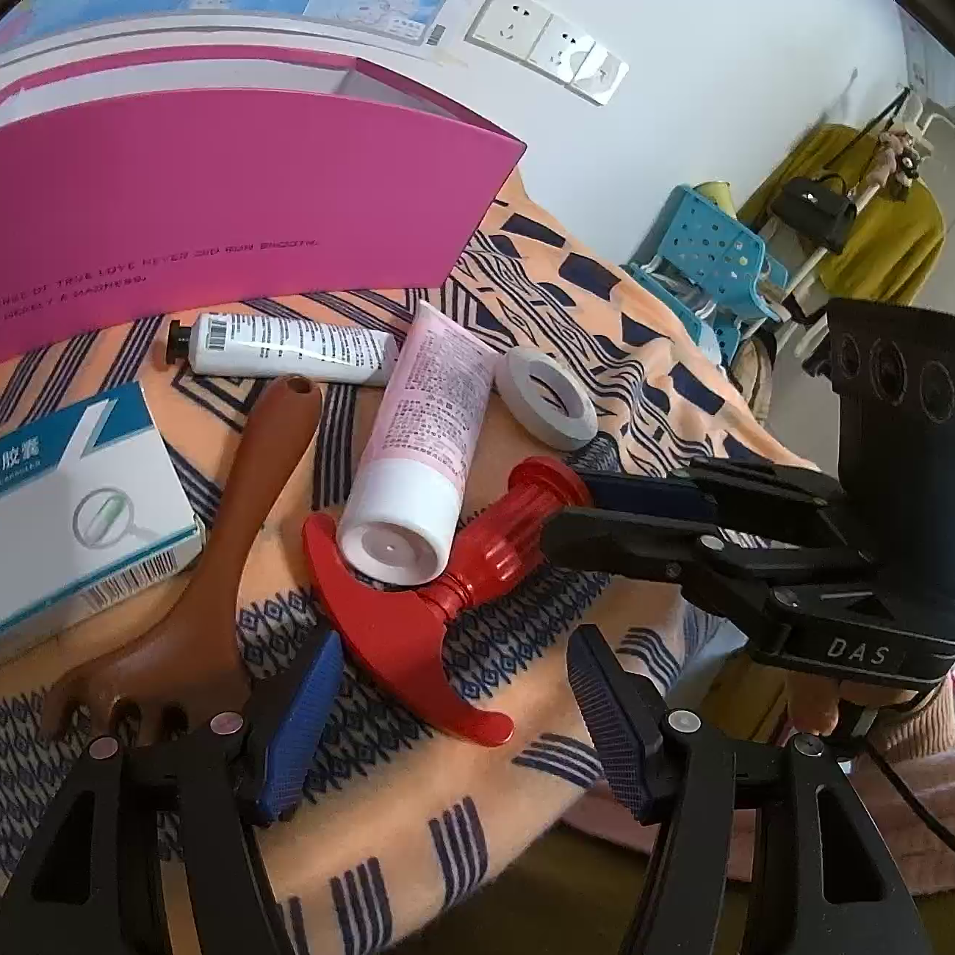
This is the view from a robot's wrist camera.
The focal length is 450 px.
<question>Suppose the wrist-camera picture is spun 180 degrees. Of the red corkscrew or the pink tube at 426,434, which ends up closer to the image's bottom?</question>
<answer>the pink tube</answer>
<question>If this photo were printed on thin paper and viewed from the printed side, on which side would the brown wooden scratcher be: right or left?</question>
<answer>left</answer>
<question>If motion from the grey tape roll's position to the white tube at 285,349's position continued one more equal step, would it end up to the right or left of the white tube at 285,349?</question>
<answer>left</answer>
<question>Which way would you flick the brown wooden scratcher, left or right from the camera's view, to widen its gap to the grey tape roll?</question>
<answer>left</answer>
